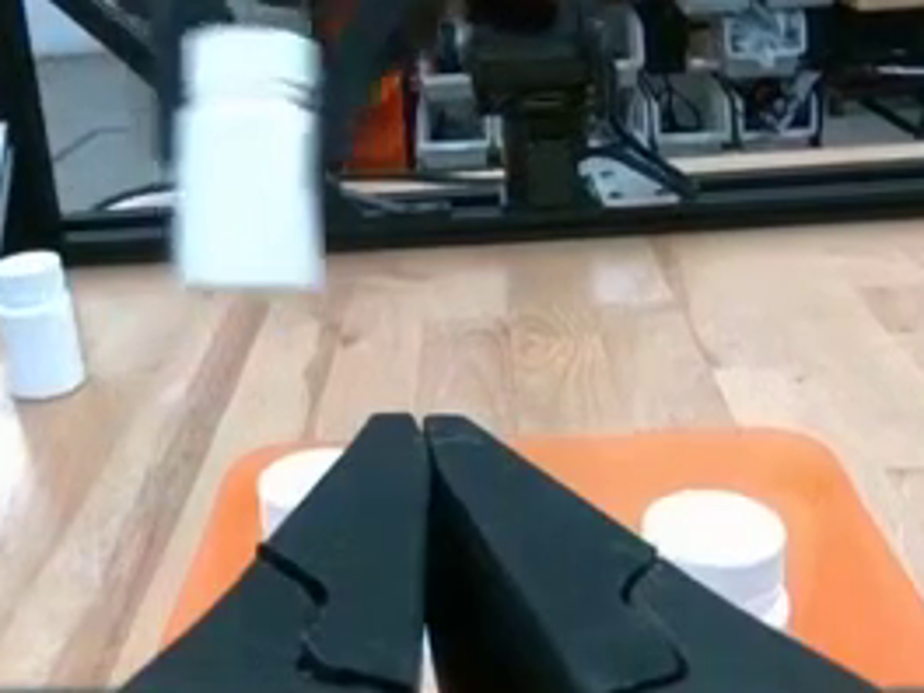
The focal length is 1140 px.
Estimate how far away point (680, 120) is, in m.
2.469
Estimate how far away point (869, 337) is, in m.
0.558
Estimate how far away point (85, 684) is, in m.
0.378
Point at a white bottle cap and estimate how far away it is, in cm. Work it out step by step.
Location: (712, 533)
Edges: (660, 501), (783, 574)
Size in the image = sqrt((783 - 660)**2 + (574 - 501)**2) = 143 px
Physical size ~ 3.6 cm
Distance = focal length * physical size / size in the image = 1140 * 3.6 / 143 = 28.7 cm
